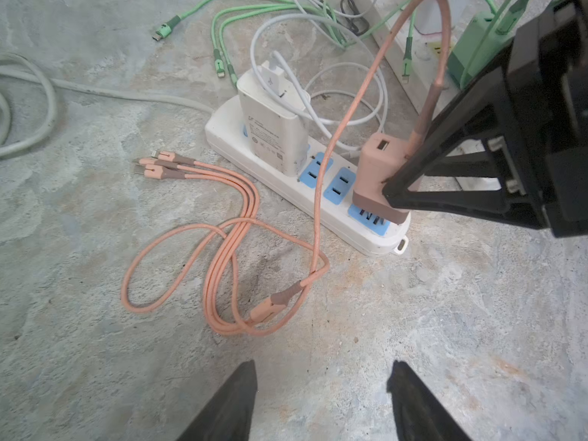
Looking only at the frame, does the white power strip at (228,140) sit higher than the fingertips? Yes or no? Yes.
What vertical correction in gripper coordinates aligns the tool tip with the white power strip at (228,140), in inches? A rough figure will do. Up: 2 in.
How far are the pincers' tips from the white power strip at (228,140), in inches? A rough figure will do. About 7 in.
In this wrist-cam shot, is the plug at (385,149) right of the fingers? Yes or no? Yes.
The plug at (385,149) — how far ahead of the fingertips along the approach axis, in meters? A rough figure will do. About 0.10 m.
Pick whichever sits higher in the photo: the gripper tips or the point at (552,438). The gripper tips.
